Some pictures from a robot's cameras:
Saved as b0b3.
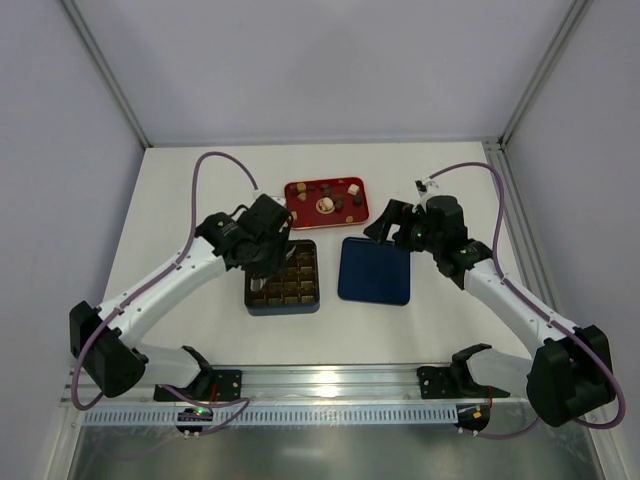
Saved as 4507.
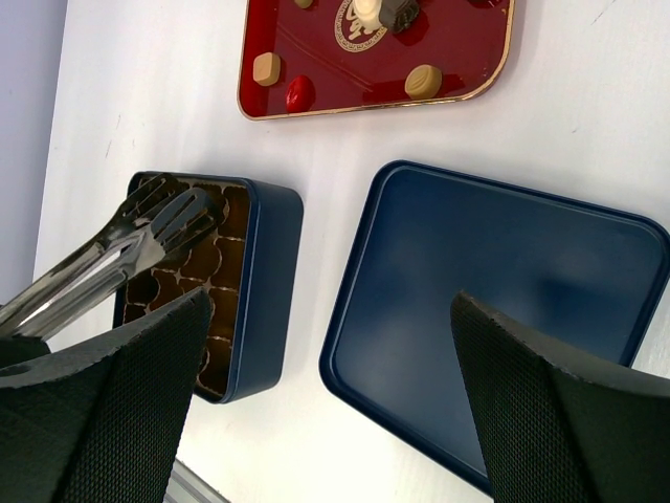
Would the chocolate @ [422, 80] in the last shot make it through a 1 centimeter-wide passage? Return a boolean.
false
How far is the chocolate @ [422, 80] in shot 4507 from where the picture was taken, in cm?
27.8
